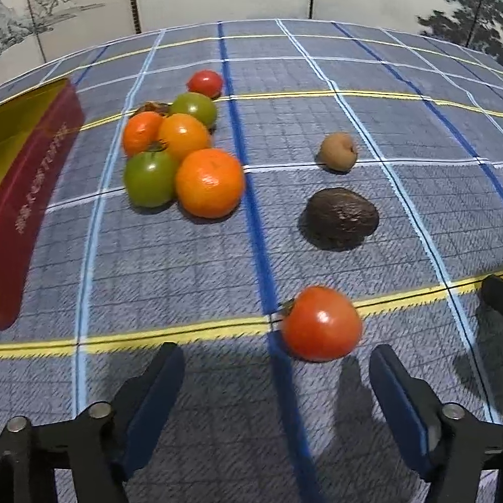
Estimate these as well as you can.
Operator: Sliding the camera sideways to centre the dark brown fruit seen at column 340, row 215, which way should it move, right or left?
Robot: right
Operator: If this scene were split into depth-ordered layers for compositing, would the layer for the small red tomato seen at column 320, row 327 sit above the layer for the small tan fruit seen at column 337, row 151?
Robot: yes
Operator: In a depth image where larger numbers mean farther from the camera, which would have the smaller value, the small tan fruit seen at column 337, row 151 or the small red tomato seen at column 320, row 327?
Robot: the small red tomato
